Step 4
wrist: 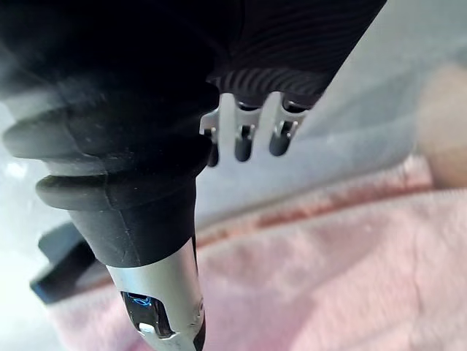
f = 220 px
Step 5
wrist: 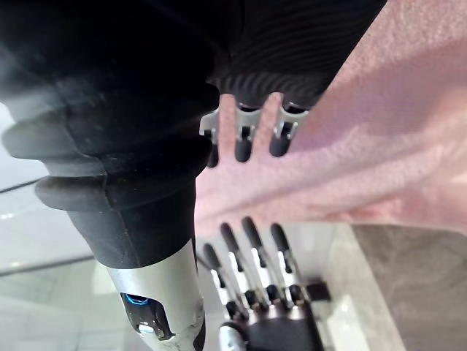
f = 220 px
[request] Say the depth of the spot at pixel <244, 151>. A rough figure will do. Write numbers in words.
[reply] seven inches
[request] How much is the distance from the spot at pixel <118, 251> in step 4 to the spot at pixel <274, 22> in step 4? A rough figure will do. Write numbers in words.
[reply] three inches
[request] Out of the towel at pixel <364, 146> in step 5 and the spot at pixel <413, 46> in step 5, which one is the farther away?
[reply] the towel at pixel <364, 146> in step 5
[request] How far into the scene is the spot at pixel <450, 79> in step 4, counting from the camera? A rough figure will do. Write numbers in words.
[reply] seven inches
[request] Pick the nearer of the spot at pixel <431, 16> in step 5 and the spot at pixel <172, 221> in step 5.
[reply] the spot at pixel <172, 221> in step 5
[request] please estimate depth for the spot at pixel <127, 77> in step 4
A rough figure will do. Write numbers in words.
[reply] two inches
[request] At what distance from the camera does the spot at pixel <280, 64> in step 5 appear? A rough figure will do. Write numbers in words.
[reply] three inches
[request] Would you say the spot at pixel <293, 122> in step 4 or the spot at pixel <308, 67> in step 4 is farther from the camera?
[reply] the spot at pixel <293, 122> in step 4
